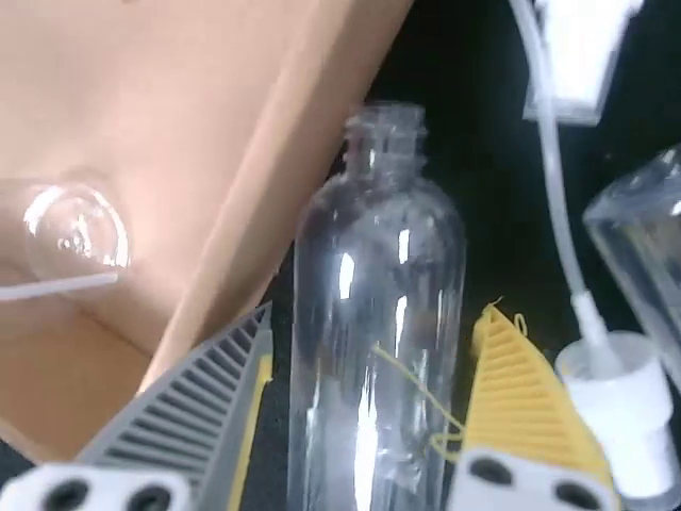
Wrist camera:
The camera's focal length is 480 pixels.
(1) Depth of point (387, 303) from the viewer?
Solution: 4.0 inches
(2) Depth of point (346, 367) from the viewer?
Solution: 4.1 inches
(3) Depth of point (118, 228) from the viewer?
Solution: 6.7 inches
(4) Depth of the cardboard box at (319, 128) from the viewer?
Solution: 4.2 inches
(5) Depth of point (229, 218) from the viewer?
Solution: 3.7 inches
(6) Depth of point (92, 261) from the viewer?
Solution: 6.8 inches
